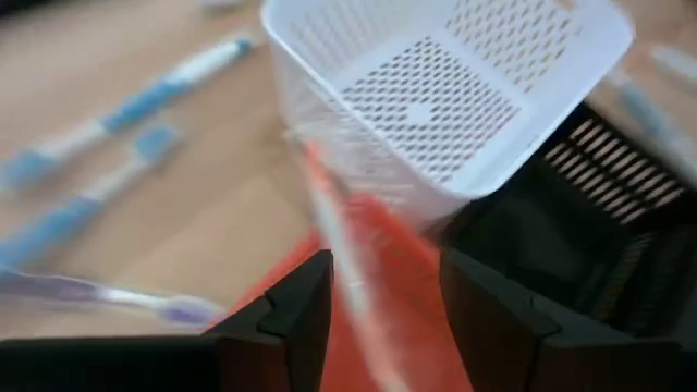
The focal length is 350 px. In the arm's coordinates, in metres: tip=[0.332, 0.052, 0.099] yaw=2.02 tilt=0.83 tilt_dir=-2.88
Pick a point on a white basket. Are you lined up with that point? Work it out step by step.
White basket: pixel (431, 87)
Spot straight below the gripper: (334, 312)
Gap right in the picture ≈ 0.074 m
Gap up in the picture ≈ 0.173 m
Picture right, in the arm's axes = (cos(yaw), sin(yaw)) = (cos(2.02), sin(2.02)) = (-0.434, 0.901)
Picture up, in the arm's axes = (-sin(yaw), cos(yaw)) = (-0.901, -0.434)
Move = gap right × picture right + gap up × picture up = 0.074 × (-0.434, 0.901) + 0.173 × (-0.901, -0.434) = (-0.188, -0.008) m
Target = tip + move = (0.332, 0.052) + (-0.188, -0.008) = (0.144, 0.044) m
Length of the move = √((-0.188)² + (-0.008)²) = 0.188 m
Lined up (within 0.02 m)? 0.188 ≥ 0.02, so no
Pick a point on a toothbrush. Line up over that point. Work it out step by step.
Toothbrush: pixel (29, 167)
Spot straight below the gripper: (334, 312)
Gap right in the picture ≈ -0.184 m
Gap up in the picture ≈ 0.079 m
Picture right, in the arm's axes = (cos(yaw), sin(yaw)) = (cos(2.02), sin(2.02)) = (-0.434, 0.901)
Picture up, in the arm's axes = (-sin(yaw), cos(yaw)) = (-0.901, -0.434)
Move = gap right × picture right + gap up × picture up = -0.184 × (-0.434, 0.901) + 0.079 × (-0.901, -0.434) = (0.009, -0.200) m
Target = tip + move = (0.332, 0.052) + (0.009, -0.200) = (0.341, -0.148) m
Length of the move = √(0.009² + (-0.200)²) = 0.200 m
Lined up before the move (within 0.02 m)? 0.200 ≥ 0.02, so no
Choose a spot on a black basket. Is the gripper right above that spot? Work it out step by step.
Black basket: pixel (584, 229)
Spot straight below the gripper: (334, 312)
Gap right in the picture ≈ 0.175 m
Gap up in the picture ≈ 0.059 m
Picture right, in the arm's axes = (cos(yaw), sin(yaw)) = (cos(2.02), sin(2.02)) = (-0.434, 0.901)
Picture up, in the arm's axes = (-sin(yaw), cos(yaw)) = (-0.901, -0.434)
Move = gap right × picture right + gap up × picture up = 0.175 × (-0.434, 0.901) + 0.059 × (-0.901, -0.434) = (-0.129, 0.132) m
Target = tip + move = (0.332, 0.052) + (-0.129, 0.132) = (0.203, 0.184) m
Length of the move = √((-0.129)² + 0.132²) = 0.185 m
Lined up (within 0.02 m)? 0.185 ≥ 0.02, so no
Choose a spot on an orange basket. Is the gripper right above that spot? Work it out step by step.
Orange basket: pixel (393, 239)
Spot straight below the gripper: (334, 312)
Gap right in the picture ≈ 0.022 m
Gap up in the picture ≈ 0.028 m
Picture right, in the arm's axes = (cos(yaw), sin(yaw)) = (cos(2.02), sin(2.02)) = (-0.434, 0.901)
Picture up, in the arm's axes = (-sin(yaw), cos(yaw)) = (-0.901, -0.434)
Move = gap right × picture right + gap up × picture up = 0.022 × (-0.434, 0.901) + 0.028 × (-0.901, -0.434) = (-0.035, 0.008) m
Target = tip + move = (0.332, 0.052) + (-0.035, 0.008) = (0.297, 0.060) m
Length of the move = √((-0.035)² + 0.008²) = 0.036 m
Lined up (within 0.02 m)? 0.036 ≥ 0.02, so no
